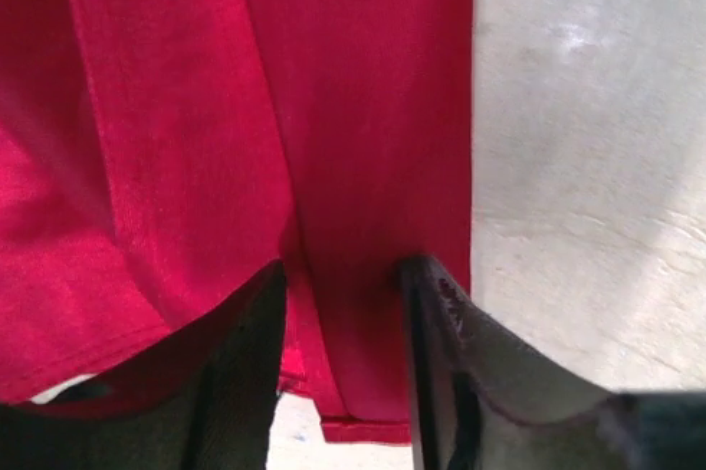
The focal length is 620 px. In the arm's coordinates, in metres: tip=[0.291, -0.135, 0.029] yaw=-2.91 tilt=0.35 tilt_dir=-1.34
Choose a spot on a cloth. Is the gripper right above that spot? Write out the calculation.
Cloth: at (120, 12)
Spot straight below the gripper: (356, 235)
Offset right in the image ~ -0.051 m
Offset up in the image ~ 0.057 m
Image right, in the arm's axes = (cos(yaw), sin(yaw)) = (cos(-2.91), sin(-2.91)) = (-0.973, -0.230)
Image up, in the arm's axes = (-sin(yaw), cos(yaw)) = (0.230, -0.973)
Move = offset right * image right + offset up * image up = -0.051 * (-0.973, -0.230) + 0.057 * (0.230, -0.973) = (0.063, -0.044) m
New position = tip + move = (0.291, -0.135) + (0.063, -0.044) = (0.354, -0.179) m
Distance to move = sqrt(0.063**2 + (-0.044)**2) = 0.077 m
Lined up (within 0.02 m)? 0.077 >= 0.02, so no
